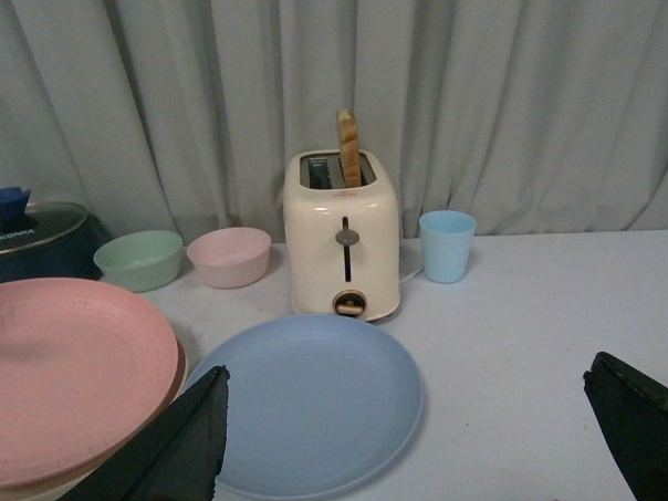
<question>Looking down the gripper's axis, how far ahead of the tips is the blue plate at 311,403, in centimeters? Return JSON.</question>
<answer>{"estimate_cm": 23}</answer>
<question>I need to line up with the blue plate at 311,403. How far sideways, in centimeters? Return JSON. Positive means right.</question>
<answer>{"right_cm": -5}</answer>
